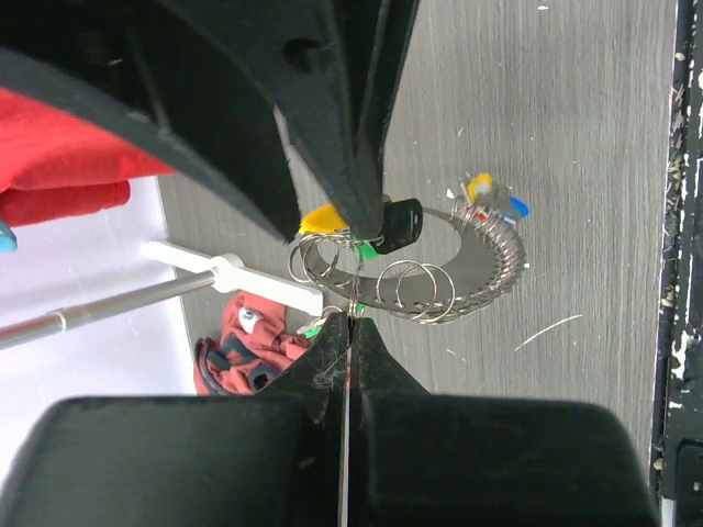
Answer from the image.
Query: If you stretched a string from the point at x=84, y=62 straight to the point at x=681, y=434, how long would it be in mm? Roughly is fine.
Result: 519
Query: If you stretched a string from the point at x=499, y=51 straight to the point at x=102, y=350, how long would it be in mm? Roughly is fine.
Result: 690
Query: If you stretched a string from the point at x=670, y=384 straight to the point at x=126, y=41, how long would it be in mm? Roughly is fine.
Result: 484
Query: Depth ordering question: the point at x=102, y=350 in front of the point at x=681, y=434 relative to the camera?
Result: no
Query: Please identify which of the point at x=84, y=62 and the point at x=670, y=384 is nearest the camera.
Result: point at x=84, y=62
